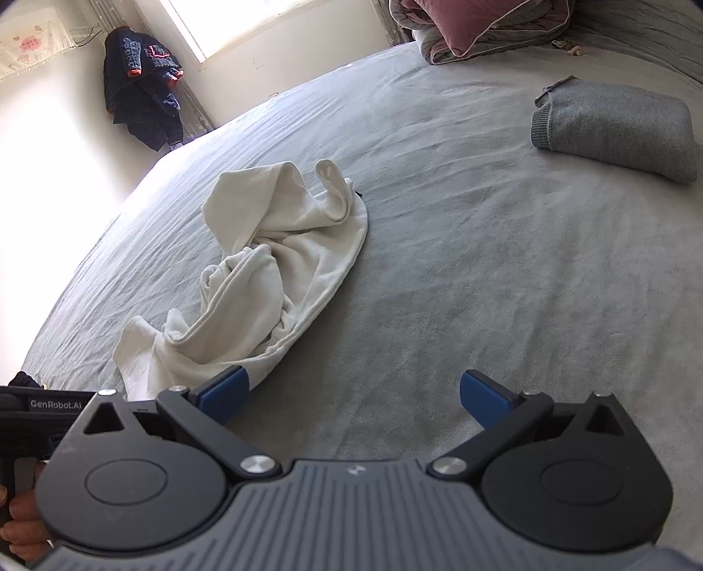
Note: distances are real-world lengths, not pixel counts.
**Next, the distance between the point at column 547, row 242 and the point at column 404, row 431.**
About 18.1 cm.

**how far away is the point at column 547, row 242 from the camera in this shot**
About 22.8 cm.

**Find which of the point at column 538, row 327 and the point at column 481, row 305 lies farther from the camera.**
The point at column 481, row 305.

**What's the z-distance of the point at column 369, row 351 from the camera?**
About 23.3 cm.

**What depth does the camera see the point at column 94, row 211 at?**
About 164.1 cm.

